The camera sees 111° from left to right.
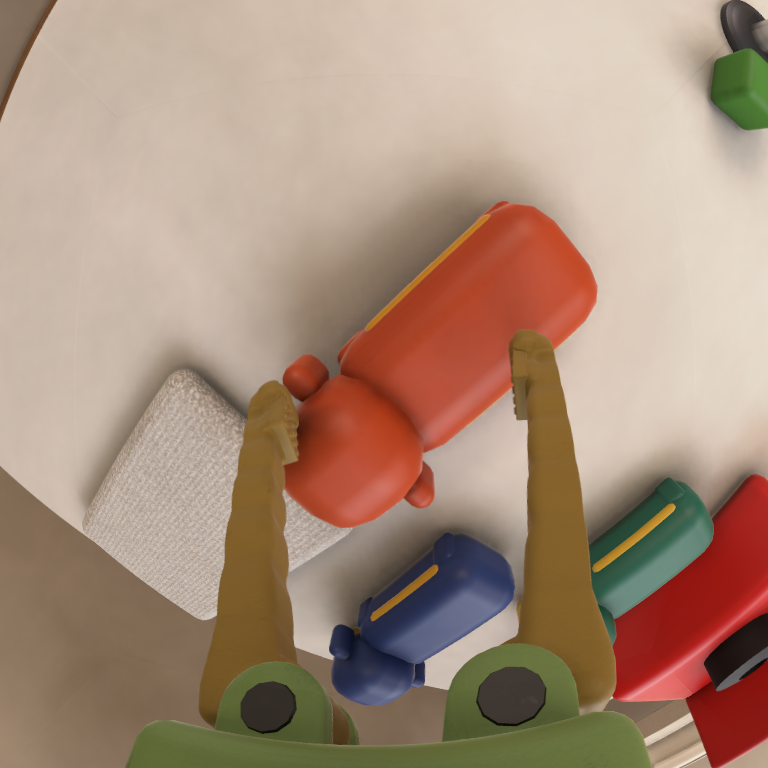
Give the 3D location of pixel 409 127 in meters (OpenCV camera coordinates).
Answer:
(0.015, -0.152, 0.200)

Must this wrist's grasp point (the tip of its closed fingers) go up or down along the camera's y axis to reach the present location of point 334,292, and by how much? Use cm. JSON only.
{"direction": "up", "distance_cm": 5.5}

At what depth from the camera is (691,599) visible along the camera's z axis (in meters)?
0.27

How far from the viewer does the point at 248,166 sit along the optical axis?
0.690ft

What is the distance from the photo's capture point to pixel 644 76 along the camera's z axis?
0.17 m

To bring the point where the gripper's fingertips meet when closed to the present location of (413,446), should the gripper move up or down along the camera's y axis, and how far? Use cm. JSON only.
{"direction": "down", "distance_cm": 3.2}

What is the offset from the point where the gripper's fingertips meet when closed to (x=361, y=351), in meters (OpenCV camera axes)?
(-0.018, -0.015, 0.026)

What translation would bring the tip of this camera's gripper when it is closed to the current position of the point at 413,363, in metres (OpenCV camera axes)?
(0.007, -0.008, 0.017)

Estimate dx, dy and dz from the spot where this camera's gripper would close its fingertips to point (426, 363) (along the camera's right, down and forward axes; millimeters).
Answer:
(14, -8, 16)

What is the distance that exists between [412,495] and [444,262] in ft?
0.40

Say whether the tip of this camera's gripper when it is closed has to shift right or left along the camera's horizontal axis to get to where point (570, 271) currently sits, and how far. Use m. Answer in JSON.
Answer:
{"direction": "right", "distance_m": 0.083}

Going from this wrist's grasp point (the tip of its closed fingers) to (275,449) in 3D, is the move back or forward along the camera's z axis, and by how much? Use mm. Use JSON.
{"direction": "back", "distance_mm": 43}

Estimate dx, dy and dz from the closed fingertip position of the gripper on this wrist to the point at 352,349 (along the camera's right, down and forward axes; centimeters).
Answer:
(-2.3, -1.6, 3.1)

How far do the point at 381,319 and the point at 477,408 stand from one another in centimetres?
6.8

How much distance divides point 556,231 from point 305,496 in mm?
178

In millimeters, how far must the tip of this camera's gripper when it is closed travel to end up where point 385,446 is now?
31

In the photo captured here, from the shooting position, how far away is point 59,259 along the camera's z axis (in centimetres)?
23.1

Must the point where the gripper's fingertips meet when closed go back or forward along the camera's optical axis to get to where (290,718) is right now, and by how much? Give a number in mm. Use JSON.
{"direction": "back", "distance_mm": 132}

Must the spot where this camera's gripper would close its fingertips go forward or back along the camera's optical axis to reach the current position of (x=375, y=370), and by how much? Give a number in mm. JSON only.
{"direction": "forward", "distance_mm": 21}

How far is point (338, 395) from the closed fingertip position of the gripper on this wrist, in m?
0.03
